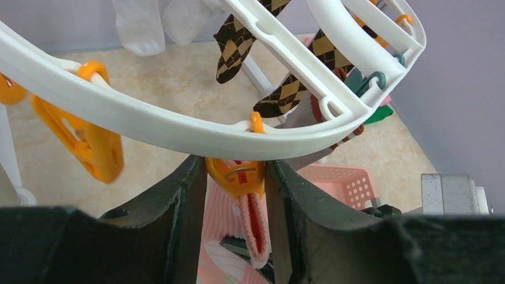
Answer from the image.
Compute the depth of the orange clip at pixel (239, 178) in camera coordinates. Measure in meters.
0.134 m
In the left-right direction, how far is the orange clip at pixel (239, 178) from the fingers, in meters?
right by 0.002 m
